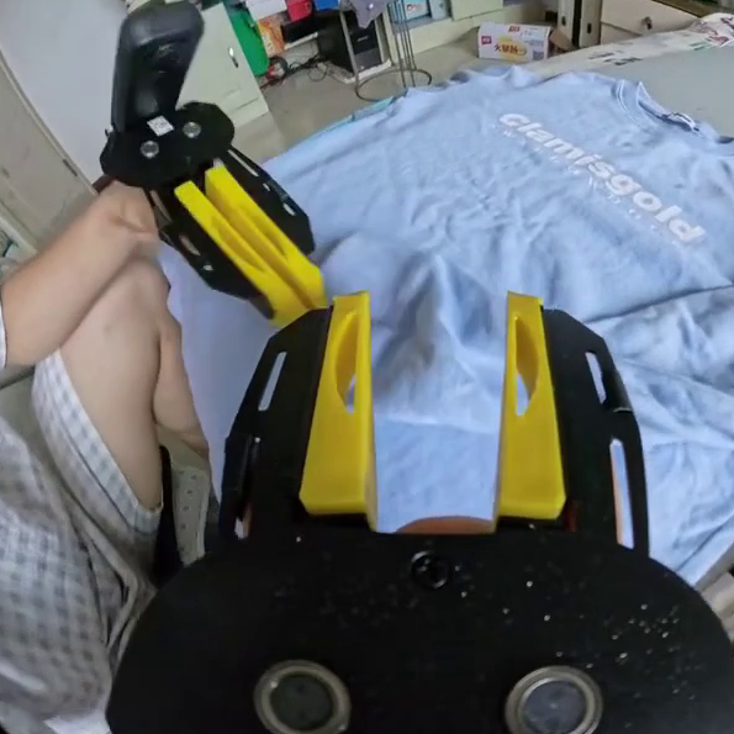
Depth ordering question: the surface at (601, 433) in front of the surface at (389, 61) relative to the camera? Yes or no?
Answer:
yes
distance from camera to the surface at (404, 56)? Tell me briefly.
Answer:
Maybe 132.7 centimetres.
What's the range from the camera to the surface at (193, 532)? Tell me briefly.
Answer:
The depth is 47.2 centimetres.
Quick one: the surface at (294, 410) or the surface at (553, 89), which is farther out from the camera? Tell me briefly.
Answer:
Farther: the surface at (553, 89)
